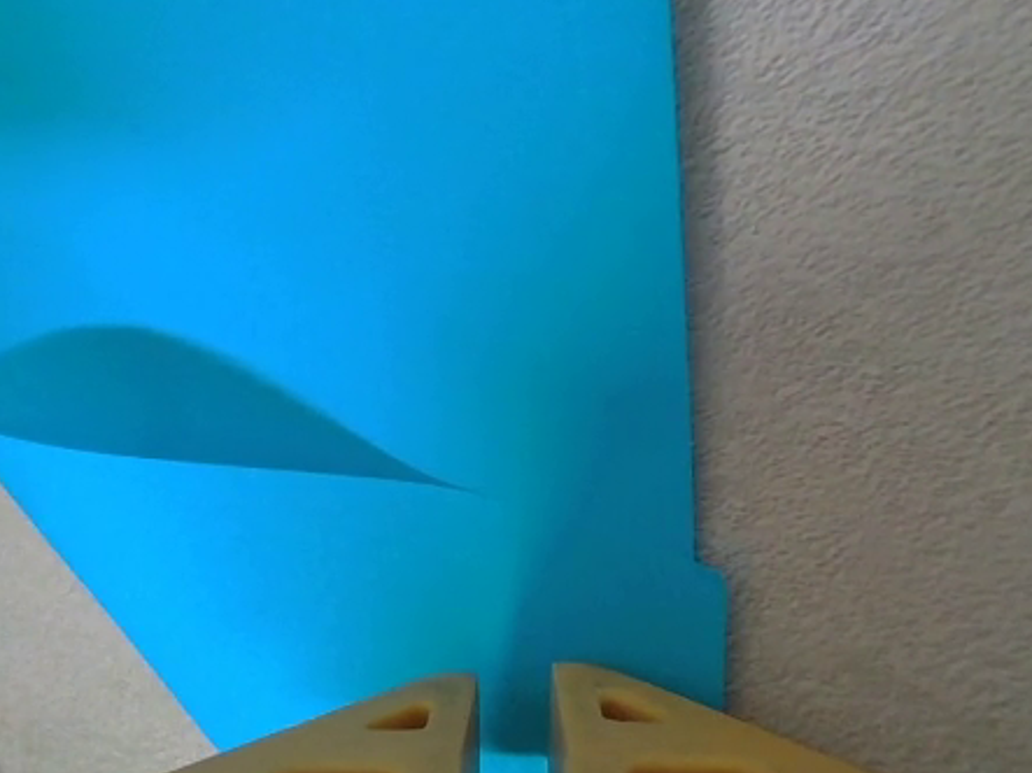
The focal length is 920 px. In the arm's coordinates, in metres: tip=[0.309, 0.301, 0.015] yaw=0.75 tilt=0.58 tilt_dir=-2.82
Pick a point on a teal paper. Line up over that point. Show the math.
Teal paper: at (322, 343)
Where the gripper would land: (524, 704)
Error right in the image ≈ -0.024 m
Error up in the image ≈ 0.036 m
Image right, in the arm's axes = (cos(yaw), sin(yaw)) = (cos(0.75), sin(0.75)) = (0.732, 0.682)
Image up, in the arm's axes = (-sin(yaw), cos(yaw)) = (-0.682, 0.732)
Move = error right × image right + error up × image up = -0.024 × (0.732, 0.682) + 0.036 × (-0.682, 0.732) = (-0.042, 0.010) m
Goal = tip + move = (0.309, 0.301) + (-0.042, 0.010) = (0.267, 0.311) m
Distance to move = √((-0.042)² + 0.010²) = 0.043 m
Lined up already (within 0.02 m)? 0.043 ≥ 0.02, so no
